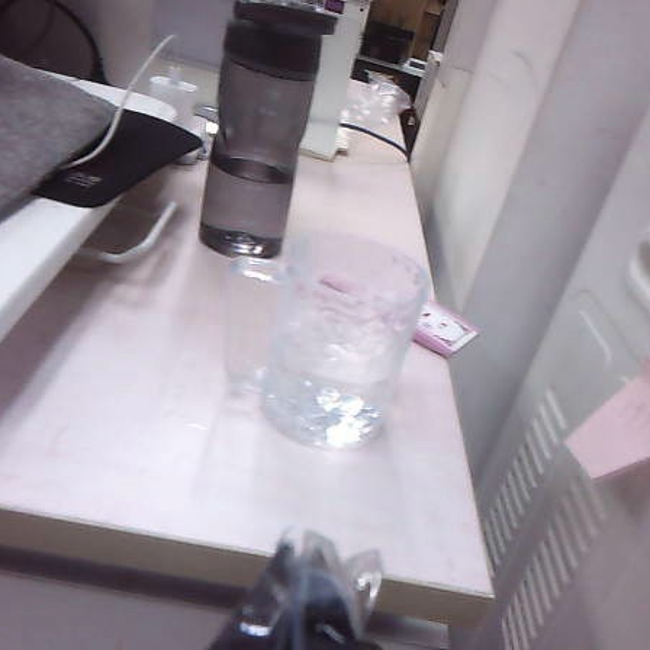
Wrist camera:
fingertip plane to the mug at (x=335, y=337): 21.8 centimetres
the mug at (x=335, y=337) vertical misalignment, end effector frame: down: 9.7 centimetres
